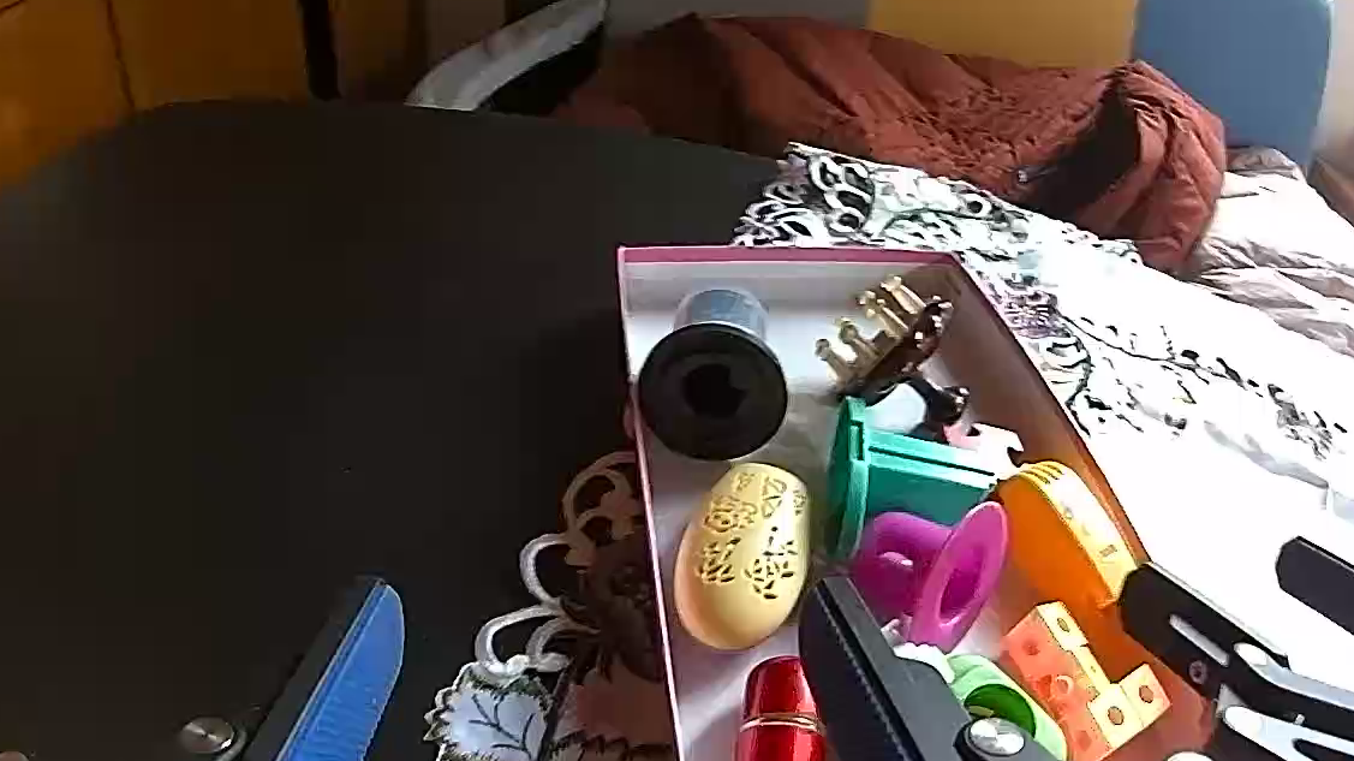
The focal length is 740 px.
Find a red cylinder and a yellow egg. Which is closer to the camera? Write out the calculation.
Red cylinder: pixel (779, 745), depth: about 18.2 cm
Yellow egg: pixel (745, 545), depth: about 22.8 cm
Comparison: 18.2 < 22.8
Closer: red cylinder
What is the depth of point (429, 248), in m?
0.42
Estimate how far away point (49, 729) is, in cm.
19.0
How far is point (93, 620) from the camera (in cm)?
22.7
